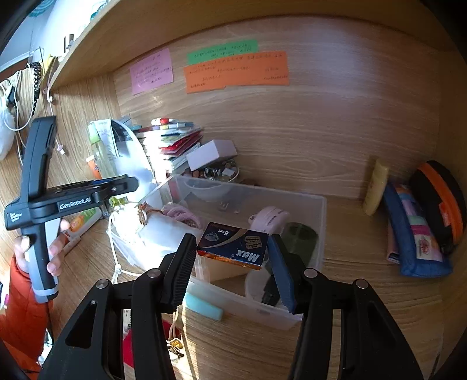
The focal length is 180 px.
Q1. what is distance of the teal eraser at pixel x=204, y=305 to the camera
(in centimeters)
A1. roughly 17.1 cm

Q2. In the actual world, the yellow tube at pixel x=376, y=187 is how far from the white drawstring pouch at pixel x=158, y=231, in centimeters?
A2. roughly 32.9 cm

Q3. From where this photo was taken, how far away is the yellow tube at pixel x=376, y=187, in centimeters?
A3. roughly 23.2 cm

Q4. What's the span of the white box at pixel x=212, y=153 along its longest direction, in centimeters?
A4. roughly 9.9 cm

Q5. Based on this photo, what's the distance between the teal eraser at pixel x=204, y=305 and the dark green bottle at pixel x=301, y=240, in centimeters?
A5. roughly 12.5 cm

